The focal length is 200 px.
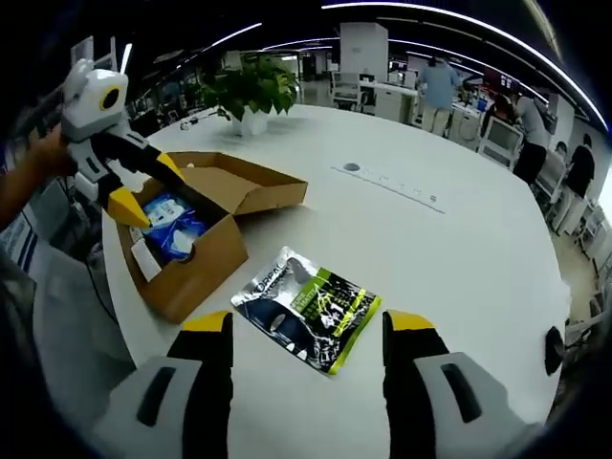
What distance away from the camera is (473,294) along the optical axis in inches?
8.71

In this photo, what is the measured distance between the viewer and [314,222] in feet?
1.141

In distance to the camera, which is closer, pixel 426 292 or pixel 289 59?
pixel 426 292

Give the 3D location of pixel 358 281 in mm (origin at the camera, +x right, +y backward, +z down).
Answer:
(70, -263, 76)

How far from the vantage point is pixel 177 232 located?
0.275 m

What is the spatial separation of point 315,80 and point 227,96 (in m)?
5.208

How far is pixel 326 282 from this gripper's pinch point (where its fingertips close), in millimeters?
137

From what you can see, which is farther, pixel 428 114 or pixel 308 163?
pixel 428 114

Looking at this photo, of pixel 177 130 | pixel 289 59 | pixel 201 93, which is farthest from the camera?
pixel 289 59

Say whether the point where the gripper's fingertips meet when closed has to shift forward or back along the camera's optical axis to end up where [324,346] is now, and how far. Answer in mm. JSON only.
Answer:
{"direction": "forward", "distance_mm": 73}

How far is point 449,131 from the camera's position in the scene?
6.365 ft

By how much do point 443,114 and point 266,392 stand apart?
2.850 meters

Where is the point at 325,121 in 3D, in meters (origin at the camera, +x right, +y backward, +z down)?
(0.079, -0.777, -0.444)

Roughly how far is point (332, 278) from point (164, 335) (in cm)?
25.8

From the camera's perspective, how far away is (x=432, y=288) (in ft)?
0.794

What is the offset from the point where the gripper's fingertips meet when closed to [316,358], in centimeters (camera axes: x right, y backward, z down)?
(0.0, -6.3, 9.3)

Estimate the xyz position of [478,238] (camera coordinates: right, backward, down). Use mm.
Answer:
(345, -296, 25)

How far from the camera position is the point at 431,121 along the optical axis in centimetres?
195.9

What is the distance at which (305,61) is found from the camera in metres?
4.387

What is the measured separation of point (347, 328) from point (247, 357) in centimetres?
12.5

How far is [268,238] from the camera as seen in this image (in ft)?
1.069

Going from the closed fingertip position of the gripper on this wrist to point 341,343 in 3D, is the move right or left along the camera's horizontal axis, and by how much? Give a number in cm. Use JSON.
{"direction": "right", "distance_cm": 2.9}

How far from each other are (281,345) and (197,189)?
256 millimetres

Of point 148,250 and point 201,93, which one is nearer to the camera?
point 148,250

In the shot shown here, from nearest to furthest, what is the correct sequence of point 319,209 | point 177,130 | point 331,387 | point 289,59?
point 331,387, point 319,209, point 177,130, point 289,59

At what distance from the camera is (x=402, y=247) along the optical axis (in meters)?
0.299

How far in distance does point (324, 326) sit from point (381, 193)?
29.4cm
